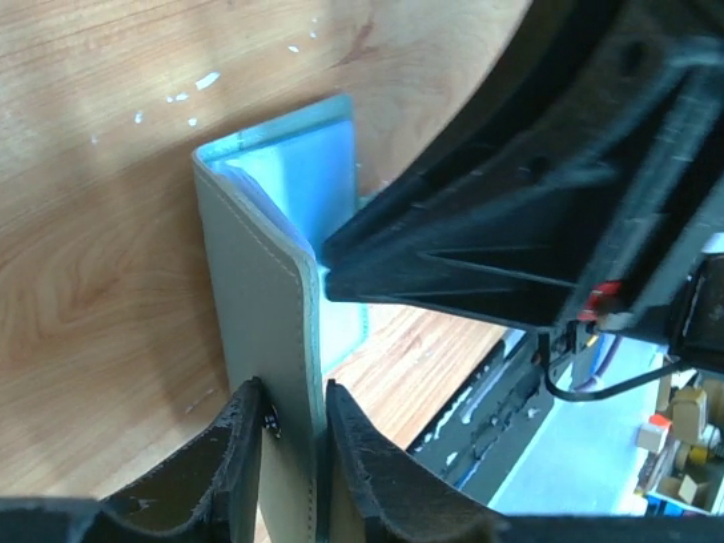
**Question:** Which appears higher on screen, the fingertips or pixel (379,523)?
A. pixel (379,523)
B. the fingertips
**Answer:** B.

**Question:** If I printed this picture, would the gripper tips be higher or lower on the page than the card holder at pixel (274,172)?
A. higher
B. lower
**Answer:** B.

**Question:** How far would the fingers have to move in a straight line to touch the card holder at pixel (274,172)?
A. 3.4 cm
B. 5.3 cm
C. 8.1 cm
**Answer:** C.

